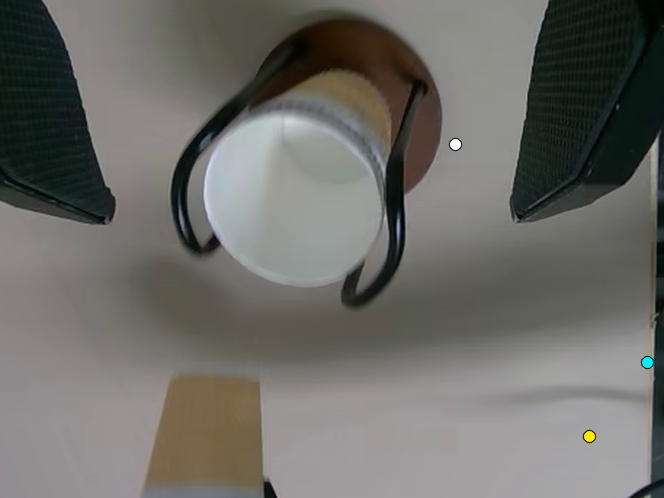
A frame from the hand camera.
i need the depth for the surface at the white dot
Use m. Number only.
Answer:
0.311
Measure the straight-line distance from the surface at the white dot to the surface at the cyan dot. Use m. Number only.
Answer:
0.198
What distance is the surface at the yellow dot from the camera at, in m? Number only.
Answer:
0.400
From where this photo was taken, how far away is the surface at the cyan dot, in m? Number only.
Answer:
0.360
